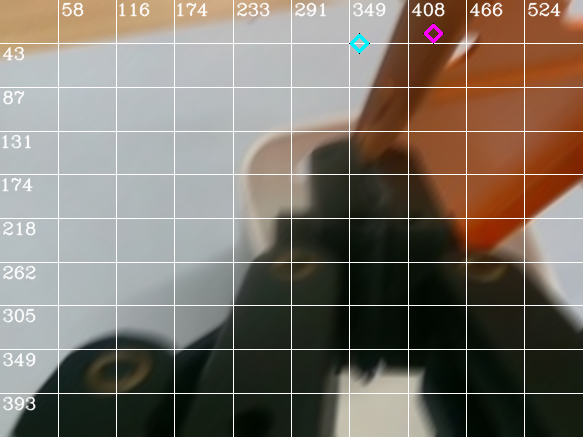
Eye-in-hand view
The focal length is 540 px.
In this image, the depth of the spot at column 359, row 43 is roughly 0.313 m.
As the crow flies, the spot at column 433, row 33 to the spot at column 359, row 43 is 0.239 m.
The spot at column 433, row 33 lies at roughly 0.086 m from the camera.
